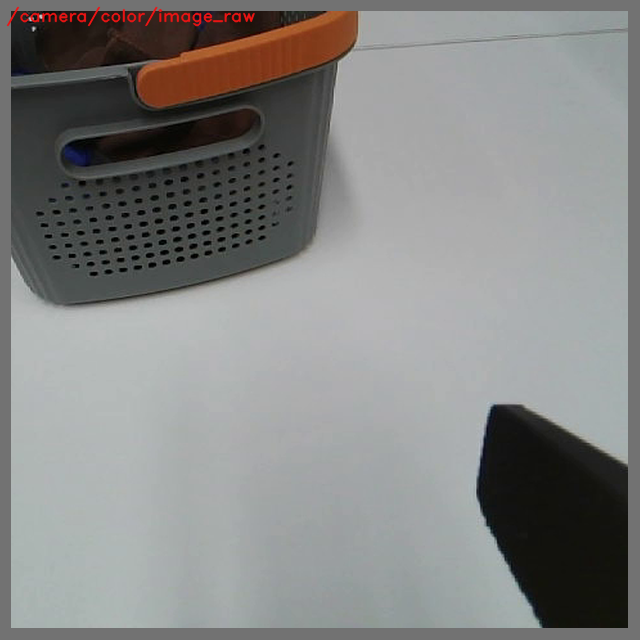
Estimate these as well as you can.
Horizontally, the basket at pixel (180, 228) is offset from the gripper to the left.
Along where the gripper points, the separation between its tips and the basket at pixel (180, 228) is 32 centimeters.
